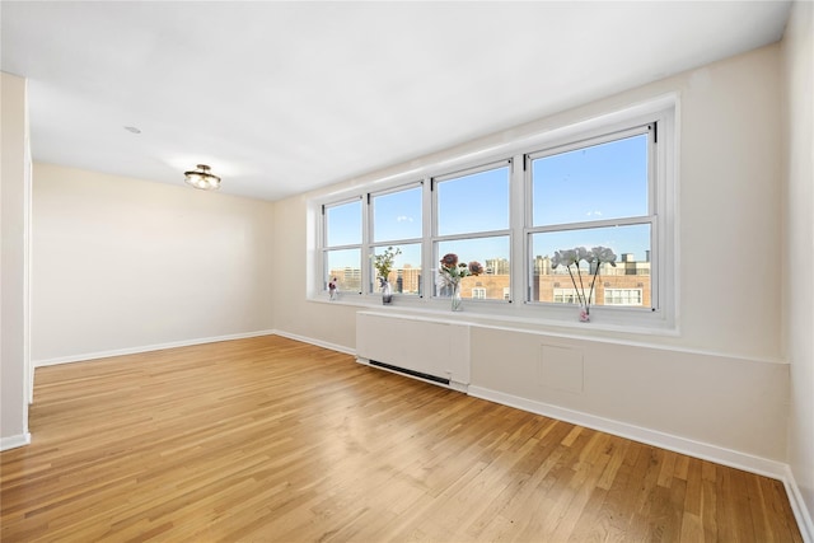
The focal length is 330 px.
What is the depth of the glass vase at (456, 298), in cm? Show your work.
Opposite edges: (455, 283), (456, 311)
Physical size ≈ 33.5 cm
Size in the image = √((456 − 455)² + (311 − 283)²) = 28 px
Depth = focal length × physical size / size in the image = 330 × 33.5 / 28 = 394.8 cm
